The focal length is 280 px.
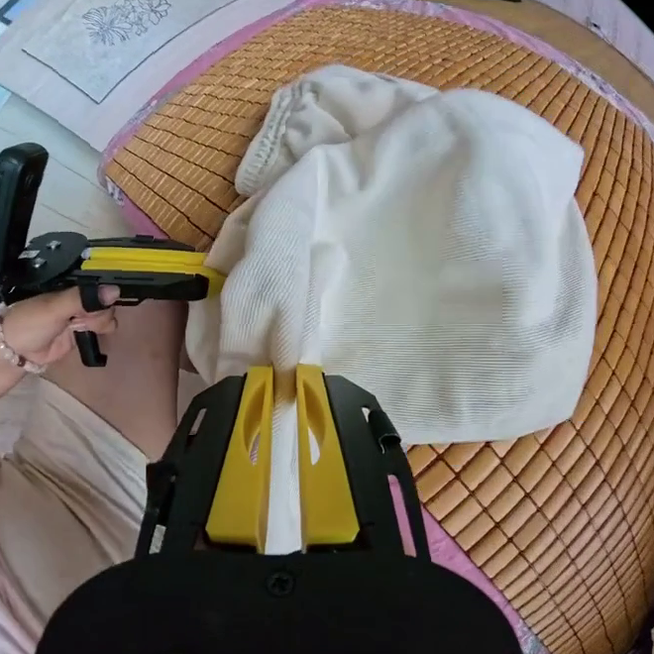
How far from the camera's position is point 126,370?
27.3 centimetres

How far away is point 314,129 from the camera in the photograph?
28.9 cm

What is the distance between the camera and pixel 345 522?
0.056 metres

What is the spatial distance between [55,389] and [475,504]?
447 millimetres

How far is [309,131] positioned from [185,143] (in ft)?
0.955

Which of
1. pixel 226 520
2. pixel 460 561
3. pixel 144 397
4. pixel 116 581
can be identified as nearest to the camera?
pixel 116 581

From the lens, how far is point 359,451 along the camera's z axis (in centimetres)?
7.7

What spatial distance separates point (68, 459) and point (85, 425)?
0.042 meters

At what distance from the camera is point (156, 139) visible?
1.504ft

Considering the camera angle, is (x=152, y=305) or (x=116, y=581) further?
(x=152, y=305)

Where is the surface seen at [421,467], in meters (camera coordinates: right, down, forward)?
(0.088, 0.120, 0.223)

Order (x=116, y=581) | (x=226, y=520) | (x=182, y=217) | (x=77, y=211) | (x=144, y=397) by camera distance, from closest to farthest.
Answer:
(x=116, y=581) → (x=226, y=520) → (x=144, y=397) → (x=182, y=217) → (x=77, y=211)

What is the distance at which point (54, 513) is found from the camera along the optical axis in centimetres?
12.4

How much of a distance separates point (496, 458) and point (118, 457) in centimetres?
38.3

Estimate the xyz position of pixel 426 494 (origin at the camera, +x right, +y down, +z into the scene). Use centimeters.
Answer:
(9.5, 14.5, 21.5)

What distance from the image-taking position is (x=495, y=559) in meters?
0.184

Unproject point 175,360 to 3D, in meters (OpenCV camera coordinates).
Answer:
(-0.212, 0.043, 0.352)

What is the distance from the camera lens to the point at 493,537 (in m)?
0.192

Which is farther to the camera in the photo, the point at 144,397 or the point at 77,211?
the point at 77,211

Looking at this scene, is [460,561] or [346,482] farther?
[460,561]

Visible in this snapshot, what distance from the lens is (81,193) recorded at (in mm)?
705

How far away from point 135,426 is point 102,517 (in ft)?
0.380

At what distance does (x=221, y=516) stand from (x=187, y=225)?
39.8cm
